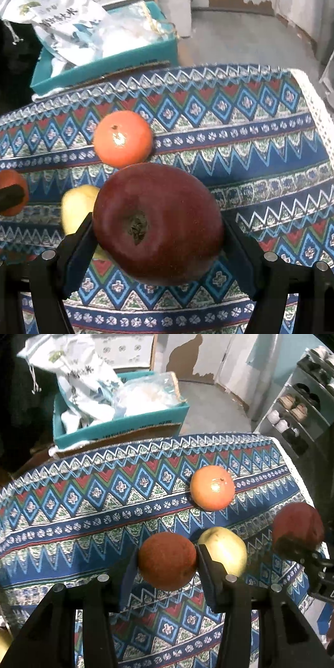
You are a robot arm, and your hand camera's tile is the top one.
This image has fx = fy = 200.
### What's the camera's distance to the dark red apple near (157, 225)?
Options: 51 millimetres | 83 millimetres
83 millimetres

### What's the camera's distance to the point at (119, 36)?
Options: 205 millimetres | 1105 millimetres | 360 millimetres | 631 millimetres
360 millimetres

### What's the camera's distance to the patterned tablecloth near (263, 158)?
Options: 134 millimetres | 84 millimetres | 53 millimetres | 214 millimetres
214 millimetres

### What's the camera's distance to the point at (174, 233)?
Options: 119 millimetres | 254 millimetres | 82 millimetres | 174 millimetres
82 millimetres

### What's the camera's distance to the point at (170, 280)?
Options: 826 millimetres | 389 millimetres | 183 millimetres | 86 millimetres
86 millimetres

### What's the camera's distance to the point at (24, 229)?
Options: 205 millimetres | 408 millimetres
205 millimetres

